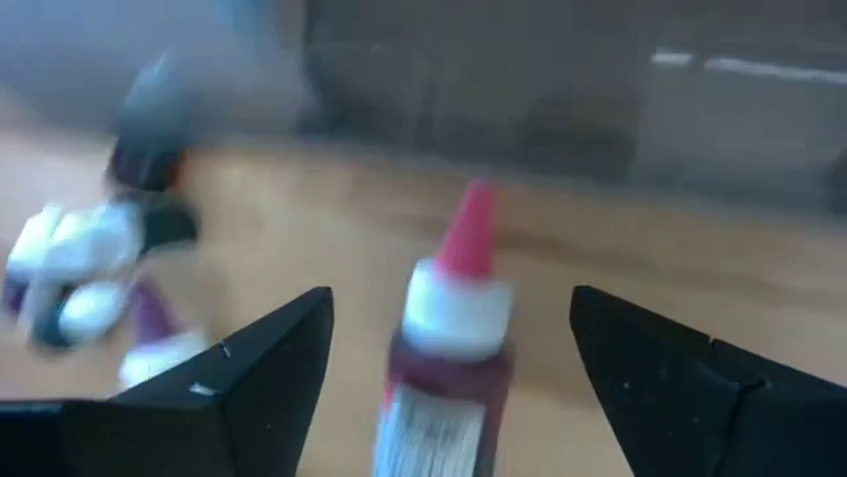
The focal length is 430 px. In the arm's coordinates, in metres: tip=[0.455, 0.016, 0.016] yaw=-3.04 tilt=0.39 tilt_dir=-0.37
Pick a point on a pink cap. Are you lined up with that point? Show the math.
Pink cap: at (466, 253)
Going straight down, the gripper lands at: (463, 311)
Offset right in the picture ≈ -0.001 m
Offset up in the picture ≈ 0.014 m
Picture right, in the arm's axes = (cos(yaw), sin(yaw)) = (cos(-3.04), sin(-3.04)) = (-0.995, -0.101)
Picture up, in the arm's axes = (-sin(yaw), cos(yaw)) = (0.101, -0.995)
Move = offset right × picture right + offset up × picture up = -0.001 × (-0.995, -0.101) + 0.014 × (0.101, -0.995) = (0.002, -0.014) m
Goal = tip + move = (0.455, 0.016) + (0.002, -0.014) = (0.457, 0.002) m
Distance to move = √(0.002² + (-0.014)²) = 0.014 m
Lined up (within 0.02 m)? 0.014 < 0.02, so yes
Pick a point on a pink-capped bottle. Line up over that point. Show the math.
Pink-capped bottle: at (447, 382)
Going straight down, the gripper lands at: (463, 311)
Offset right in the picture ≈ -0.001 m
Offset up in the picture ≈ -0.015 m
Picture right, in the arm's axes = (cos(yaw), sin(yaw)) = (cos(-3.04), sin(-3.04)) = (-0.995, -0.101)
Picture up, in the arm's axes = (-sin(yaw), cos(yaw)) = (0.101, -0.995)
Move = offset right × picture right + offset up × picture up = -0.001 × (-0.995, -0.101) + (-0.015) × (0.101, -0.995) = (-0.001, 0.015) m
Goal = tip + move = (0.455, 0.016) + (-0.001, 0.015) = (0.454, 0.031) m
Distance to move = √((-0.001)² + 0.015²) = 0.015 m
Lined up before the move (within 0.02 m)? 0.015 < 0.02, so yes
